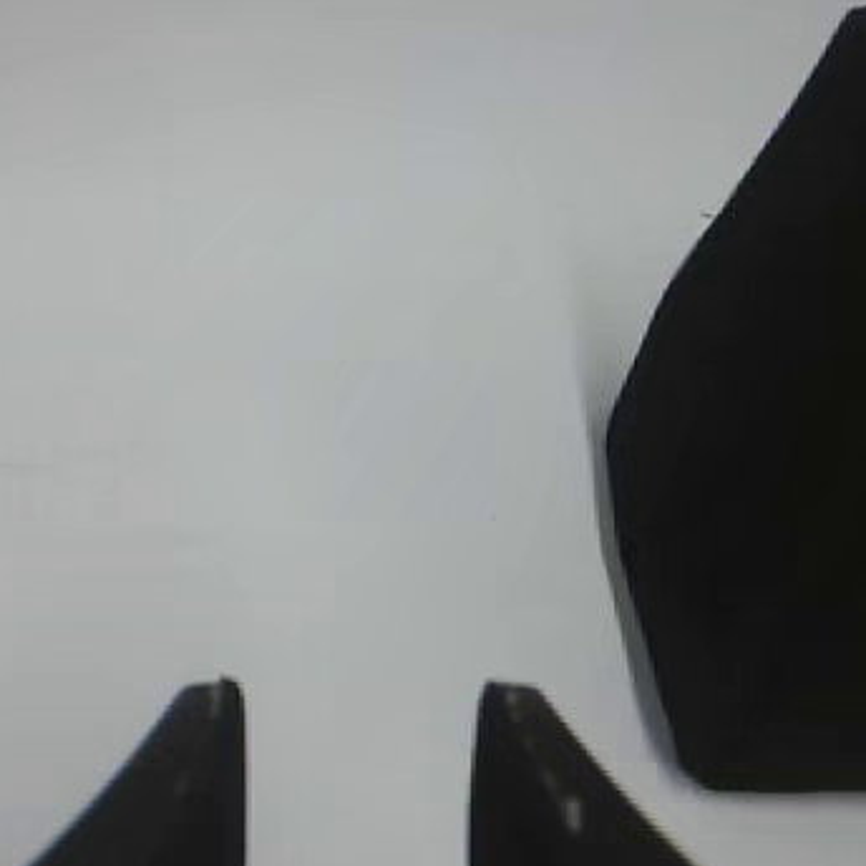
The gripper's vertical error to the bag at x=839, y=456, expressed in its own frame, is 5.0 cm down.
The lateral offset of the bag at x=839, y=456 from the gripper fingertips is 13.0 cm to the right.
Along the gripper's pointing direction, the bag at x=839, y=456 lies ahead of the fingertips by 20.7 cm.
